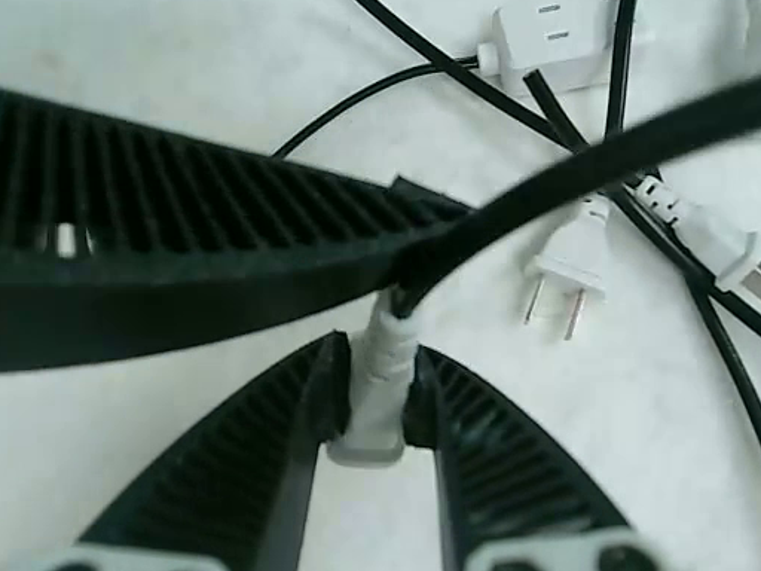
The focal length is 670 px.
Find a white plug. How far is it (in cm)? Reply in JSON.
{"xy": [375, 405], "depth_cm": 12.3}
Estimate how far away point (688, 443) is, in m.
0.188
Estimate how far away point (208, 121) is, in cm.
24.4
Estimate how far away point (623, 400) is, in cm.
19.4
